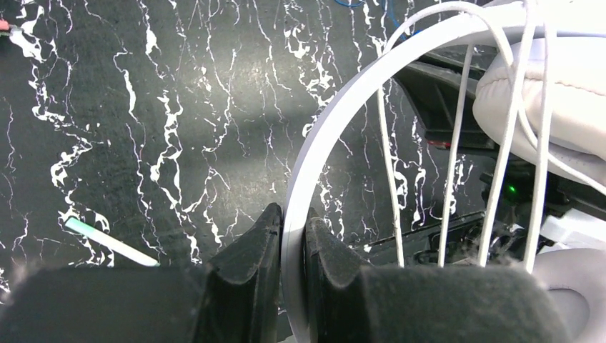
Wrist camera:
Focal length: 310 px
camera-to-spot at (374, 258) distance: 21.1 inches
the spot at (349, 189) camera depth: 19.5 inches
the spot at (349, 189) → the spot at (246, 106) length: 8.0 inches
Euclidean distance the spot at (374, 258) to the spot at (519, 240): 8.9 inches
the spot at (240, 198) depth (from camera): 17.4 inches
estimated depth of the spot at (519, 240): 18.9 inches
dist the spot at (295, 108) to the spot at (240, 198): 5.9 inches
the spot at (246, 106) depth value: 16.6 inches
